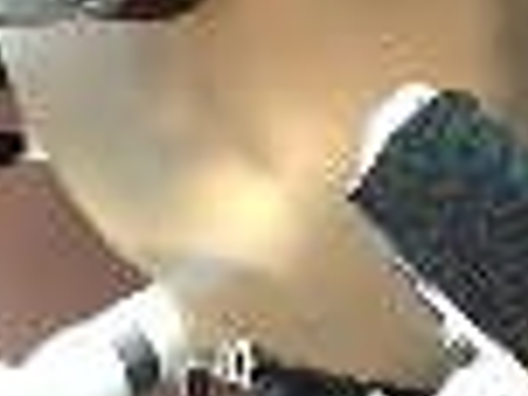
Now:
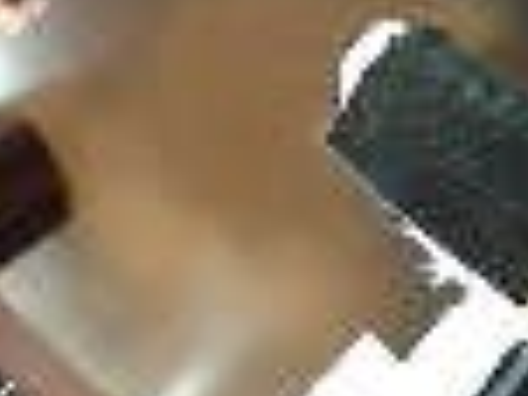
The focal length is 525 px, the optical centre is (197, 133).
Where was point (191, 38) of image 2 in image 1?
out of view
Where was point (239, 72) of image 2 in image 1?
out of view
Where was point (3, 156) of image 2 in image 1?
out of view
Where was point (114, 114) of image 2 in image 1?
out of view
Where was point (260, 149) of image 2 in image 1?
out of view
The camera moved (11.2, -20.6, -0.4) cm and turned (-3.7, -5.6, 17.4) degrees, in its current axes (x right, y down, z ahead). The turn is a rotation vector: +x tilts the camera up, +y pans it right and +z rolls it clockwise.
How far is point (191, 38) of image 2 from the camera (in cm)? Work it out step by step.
Same point in image 1: out of view, so can't triangulate
Depth ≈ 25.1 cm
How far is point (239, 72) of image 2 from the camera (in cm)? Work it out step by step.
Same point in image 1: out of view, so can't triangulate
Depth ≈ 24.3 cm
